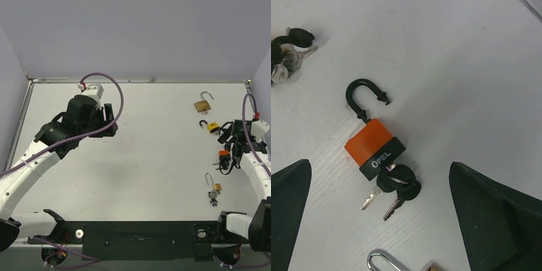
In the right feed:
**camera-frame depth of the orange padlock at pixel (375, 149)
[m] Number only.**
0.224

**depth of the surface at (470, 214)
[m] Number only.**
0.116

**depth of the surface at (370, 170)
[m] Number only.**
0.223

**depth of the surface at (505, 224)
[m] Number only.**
0.085

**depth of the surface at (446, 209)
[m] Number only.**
0.249

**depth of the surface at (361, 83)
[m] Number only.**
0.237

